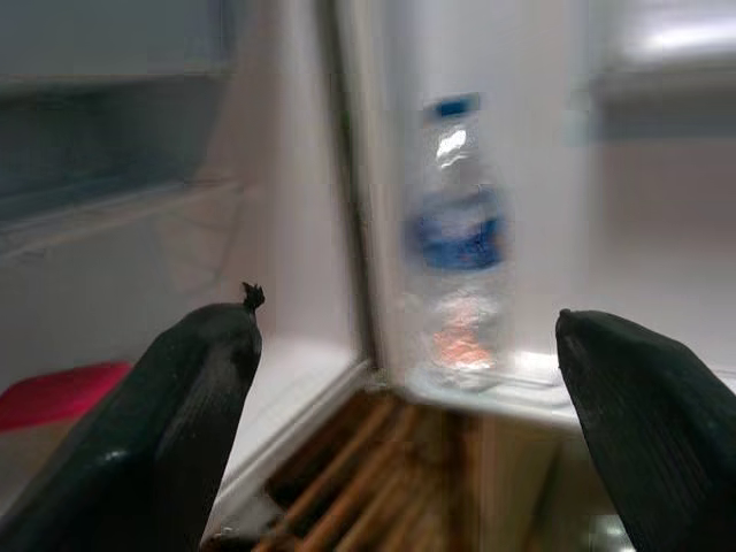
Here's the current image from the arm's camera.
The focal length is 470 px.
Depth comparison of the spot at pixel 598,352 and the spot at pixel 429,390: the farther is the spot at pixel 429,390.
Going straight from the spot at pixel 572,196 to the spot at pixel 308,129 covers 21cm.
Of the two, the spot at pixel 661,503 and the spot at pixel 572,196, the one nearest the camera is the spot at pixel 661,503.
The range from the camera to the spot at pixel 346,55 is 35cm.
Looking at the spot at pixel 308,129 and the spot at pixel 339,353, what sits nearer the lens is the spot at pixel 308,129.
